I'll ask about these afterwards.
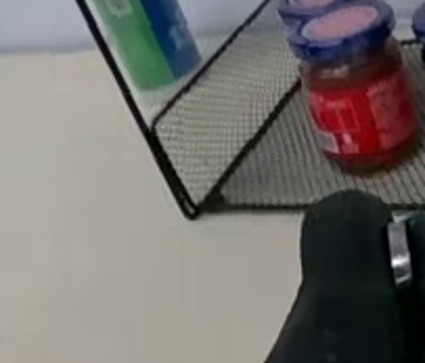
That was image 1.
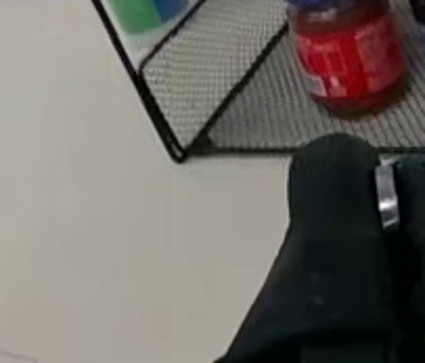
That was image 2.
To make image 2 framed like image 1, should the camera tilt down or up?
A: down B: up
B: up
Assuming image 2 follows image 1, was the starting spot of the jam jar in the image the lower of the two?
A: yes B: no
A: yes
